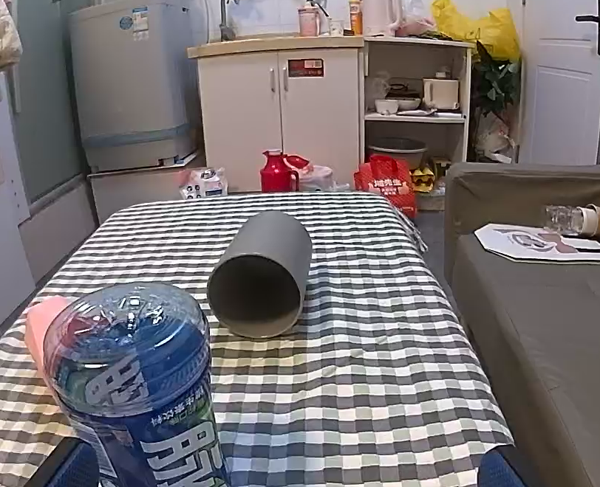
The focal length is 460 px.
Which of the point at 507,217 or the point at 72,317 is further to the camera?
the point at 507,217

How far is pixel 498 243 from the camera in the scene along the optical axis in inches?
38.07

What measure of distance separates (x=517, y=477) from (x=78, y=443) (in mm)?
100

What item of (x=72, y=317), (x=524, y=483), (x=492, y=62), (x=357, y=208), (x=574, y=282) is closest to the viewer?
(x=524, y=483)

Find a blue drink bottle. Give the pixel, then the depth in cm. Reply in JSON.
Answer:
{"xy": [142, 406], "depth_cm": 15.0}

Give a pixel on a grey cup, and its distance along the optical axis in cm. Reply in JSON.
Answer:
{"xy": [261, 277], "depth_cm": 39.3}

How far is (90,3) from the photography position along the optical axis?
1971 millimetres

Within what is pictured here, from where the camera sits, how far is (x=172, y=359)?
15.6cm

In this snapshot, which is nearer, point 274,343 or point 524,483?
point 524,483

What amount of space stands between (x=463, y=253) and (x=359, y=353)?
29.64 inches

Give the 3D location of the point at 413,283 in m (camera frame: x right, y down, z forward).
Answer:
(0.102, 0.035, 0.402)

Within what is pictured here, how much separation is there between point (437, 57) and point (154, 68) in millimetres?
1285

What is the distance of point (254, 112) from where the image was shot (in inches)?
76.34

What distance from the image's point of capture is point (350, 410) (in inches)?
10.21

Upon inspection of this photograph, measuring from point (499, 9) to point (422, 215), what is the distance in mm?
1090

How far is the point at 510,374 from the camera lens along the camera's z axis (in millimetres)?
672

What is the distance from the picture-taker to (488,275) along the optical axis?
858 millimetres

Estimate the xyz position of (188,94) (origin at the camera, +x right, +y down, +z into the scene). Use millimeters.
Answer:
(-505, -703, 2001)

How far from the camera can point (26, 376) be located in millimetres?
295
